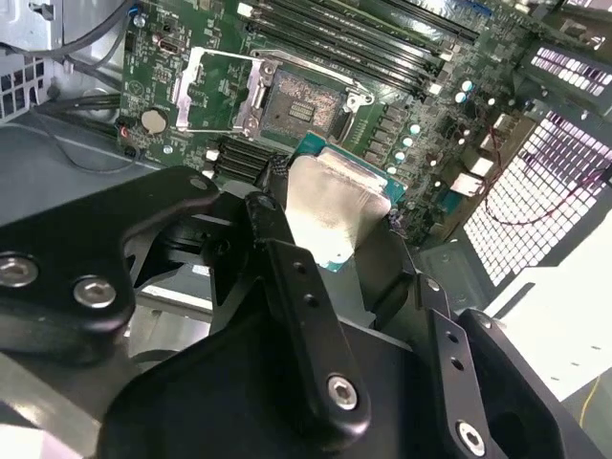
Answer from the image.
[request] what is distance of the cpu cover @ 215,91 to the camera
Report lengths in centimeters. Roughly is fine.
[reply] 30 cm
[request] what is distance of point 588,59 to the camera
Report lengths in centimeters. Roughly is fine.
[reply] 21 cm
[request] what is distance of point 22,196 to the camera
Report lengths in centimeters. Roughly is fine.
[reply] 25 cm
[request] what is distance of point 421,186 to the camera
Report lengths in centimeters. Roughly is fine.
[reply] 35 cm
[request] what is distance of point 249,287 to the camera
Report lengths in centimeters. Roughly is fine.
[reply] 9 cm
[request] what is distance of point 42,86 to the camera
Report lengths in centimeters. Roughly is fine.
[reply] 31 cm
